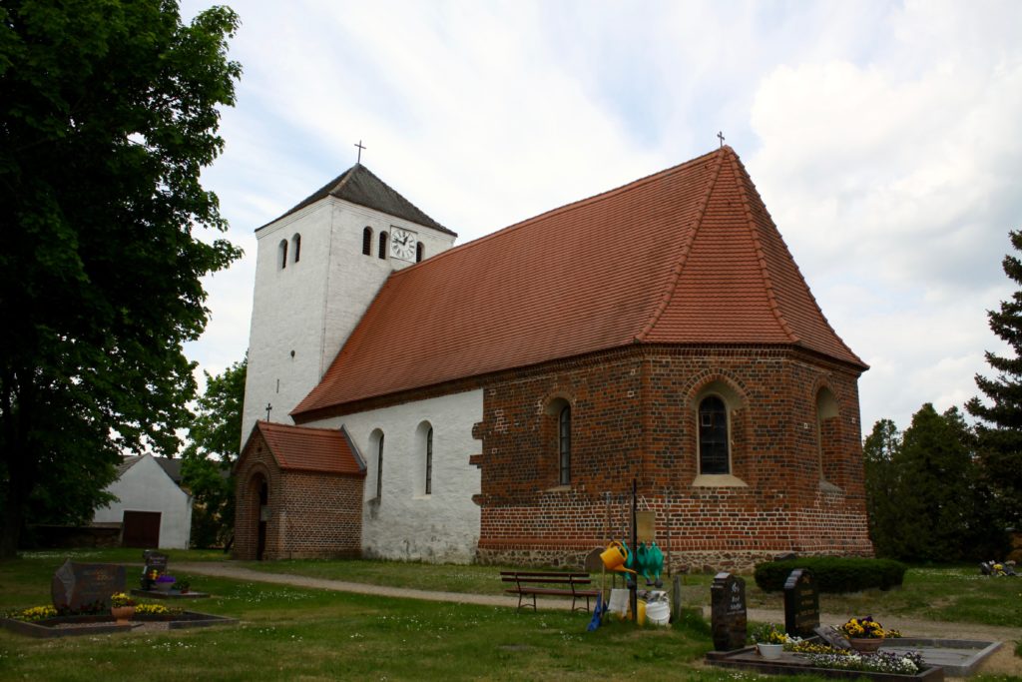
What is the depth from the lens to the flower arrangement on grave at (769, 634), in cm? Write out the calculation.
Edges: (752, 635), (786, 635)
Actual size across the line of sight ≈ 36.9 cm
Size in the image = 786 − 752 = 34 px
Focal length ≈ 890 px
Depth = focal length × actual size ÷ size in the image = 890 × 36.9 ÷ 34 = 965.9 cm
